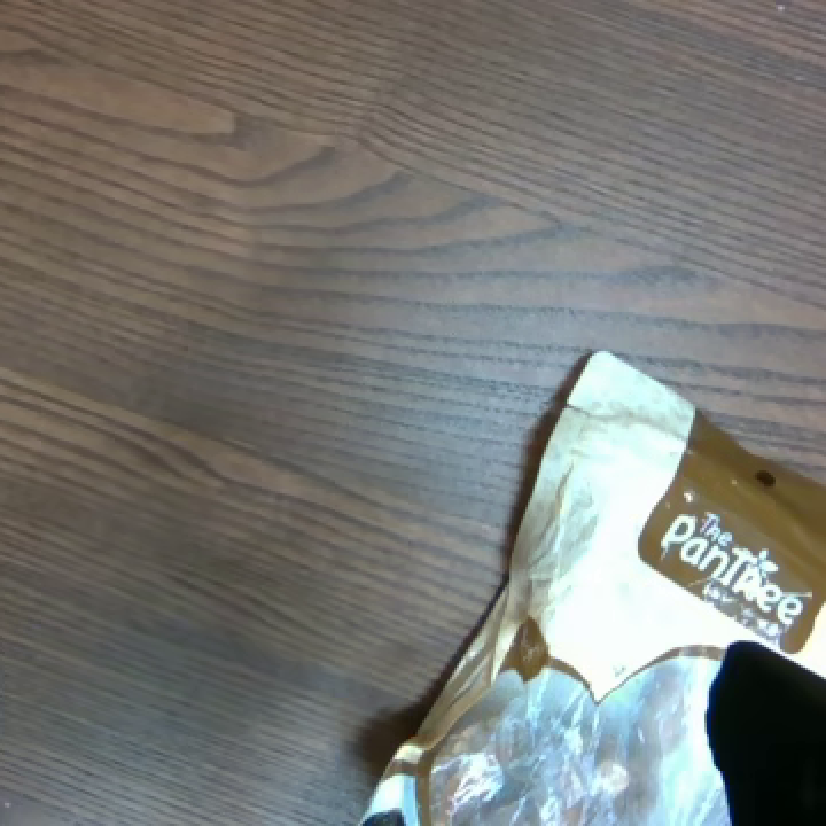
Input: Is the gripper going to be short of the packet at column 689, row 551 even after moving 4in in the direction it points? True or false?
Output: true
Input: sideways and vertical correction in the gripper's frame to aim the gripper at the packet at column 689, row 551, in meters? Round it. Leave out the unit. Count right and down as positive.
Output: +0.12, +0.08
